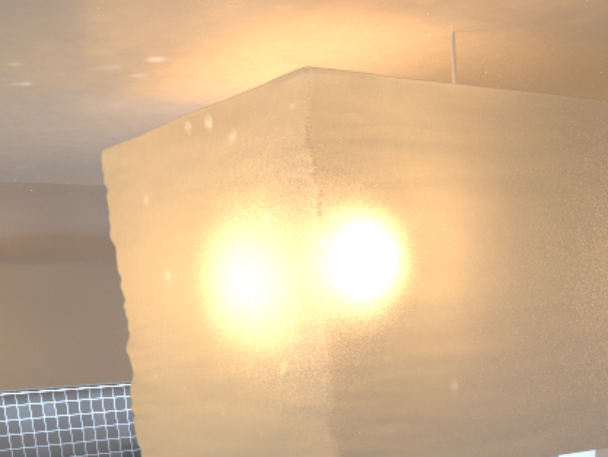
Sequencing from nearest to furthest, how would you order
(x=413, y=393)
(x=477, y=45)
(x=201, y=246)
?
(x=413, y=393)
(x=201, y=246)
(x=477, y=45)

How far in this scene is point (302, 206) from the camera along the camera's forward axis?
1436 mm

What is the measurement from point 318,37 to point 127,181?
1.00 feet

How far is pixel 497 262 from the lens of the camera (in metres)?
1.58

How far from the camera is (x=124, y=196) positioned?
173 cm

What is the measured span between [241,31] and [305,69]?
139mm

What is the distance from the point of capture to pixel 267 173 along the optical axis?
148cm

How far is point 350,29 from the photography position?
158cm

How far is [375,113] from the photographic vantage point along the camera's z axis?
1.49 m

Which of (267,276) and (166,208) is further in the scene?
(166,208)

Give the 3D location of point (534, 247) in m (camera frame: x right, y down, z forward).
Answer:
(0.28, 0.02, 1.62)

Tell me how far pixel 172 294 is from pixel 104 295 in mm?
781

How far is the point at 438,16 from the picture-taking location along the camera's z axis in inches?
61.3

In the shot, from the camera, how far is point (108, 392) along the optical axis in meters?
2.52

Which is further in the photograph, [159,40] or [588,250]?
[588,250]

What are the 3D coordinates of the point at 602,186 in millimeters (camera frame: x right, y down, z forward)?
(379, -50, 1707)

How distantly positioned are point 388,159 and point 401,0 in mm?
145

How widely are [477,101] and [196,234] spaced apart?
14.1 inches

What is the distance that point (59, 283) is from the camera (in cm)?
235

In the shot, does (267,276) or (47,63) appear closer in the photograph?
(267,276)

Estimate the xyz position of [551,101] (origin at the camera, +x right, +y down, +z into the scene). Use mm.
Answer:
(298, -137, 1658)

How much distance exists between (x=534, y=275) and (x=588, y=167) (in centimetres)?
16

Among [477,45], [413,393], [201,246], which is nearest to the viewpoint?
[413,393]
